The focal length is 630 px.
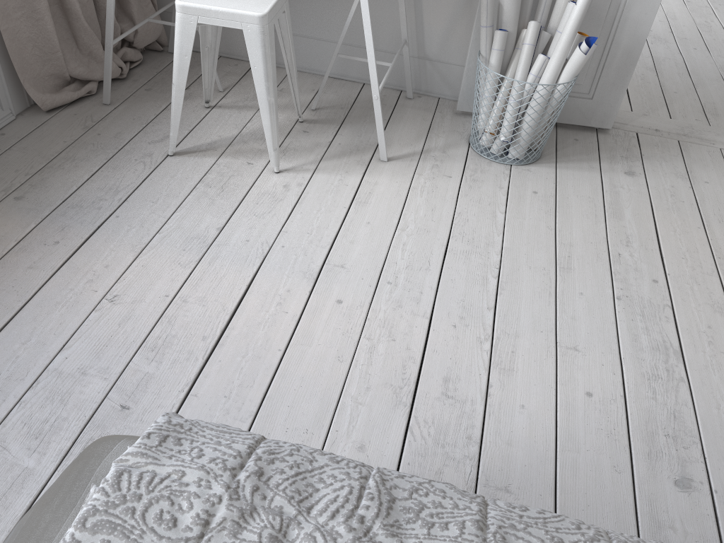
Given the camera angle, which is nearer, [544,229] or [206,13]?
[206,13]

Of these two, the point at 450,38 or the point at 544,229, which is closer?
the point at 544,229

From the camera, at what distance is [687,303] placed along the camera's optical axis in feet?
6.23

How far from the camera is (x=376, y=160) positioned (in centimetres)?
236

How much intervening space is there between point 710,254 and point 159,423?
196 cm

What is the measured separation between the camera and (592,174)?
7.96ft

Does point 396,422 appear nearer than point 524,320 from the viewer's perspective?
Yes

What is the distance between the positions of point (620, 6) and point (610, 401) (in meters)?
1.57

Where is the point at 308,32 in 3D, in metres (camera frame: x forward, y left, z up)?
(2.78, 0.24, 1.05)

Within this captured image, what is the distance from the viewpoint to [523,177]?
7.75 feet

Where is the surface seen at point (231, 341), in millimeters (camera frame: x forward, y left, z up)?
(1621, 337, -186)

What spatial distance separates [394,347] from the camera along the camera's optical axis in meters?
1.65

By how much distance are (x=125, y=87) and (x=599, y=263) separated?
1993 millimetres

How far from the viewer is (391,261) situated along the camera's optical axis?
1.92 m

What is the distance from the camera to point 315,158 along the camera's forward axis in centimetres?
233

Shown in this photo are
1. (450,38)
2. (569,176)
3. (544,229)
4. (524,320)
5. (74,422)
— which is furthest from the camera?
(450,38)

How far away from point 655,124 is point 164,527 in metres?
2.78

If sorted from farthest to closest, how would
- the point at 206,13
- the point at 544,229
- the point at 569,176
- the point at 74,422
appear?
the point at 569,176 > the point at 544,229 > the point at 206,13 > the point at 74,422

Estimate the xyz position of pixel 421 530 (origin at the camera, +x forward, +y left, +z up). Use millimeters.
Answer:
(673, -63, -281)

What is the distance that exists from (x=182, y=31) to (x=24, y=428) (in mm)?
1276

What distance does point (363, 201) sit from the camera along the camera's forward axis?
7.05ft

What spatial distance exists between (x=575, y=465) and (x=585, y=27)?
1732 millimetres

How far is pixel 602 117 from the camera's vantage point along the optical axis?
2.65 metres
